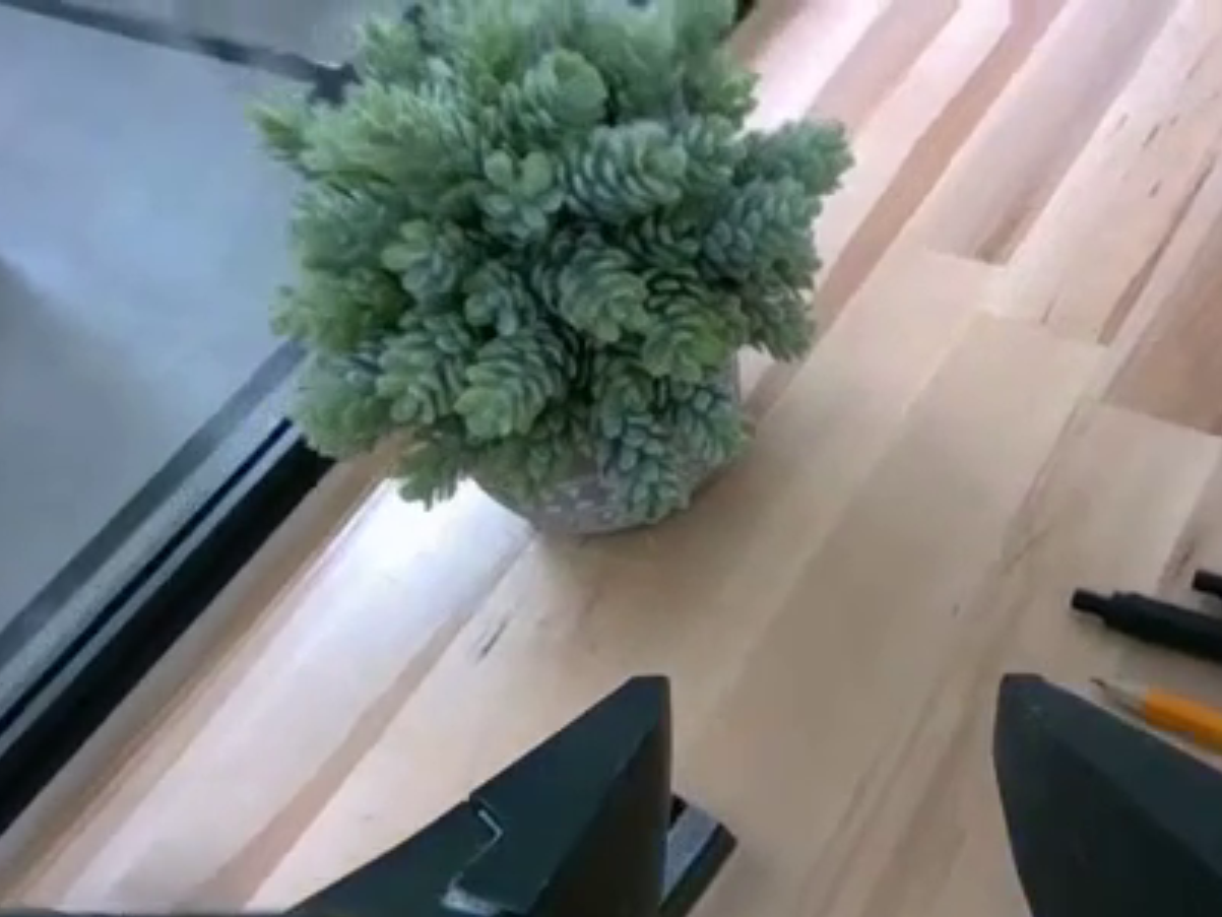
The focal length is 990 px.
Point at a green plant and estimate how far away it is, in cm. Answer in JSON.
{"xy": [543, 260], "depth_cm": 22.3}
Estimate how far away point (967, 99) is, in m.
0.392
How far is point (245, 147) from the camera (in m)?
2.290
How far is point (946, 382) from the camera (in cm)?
31.8
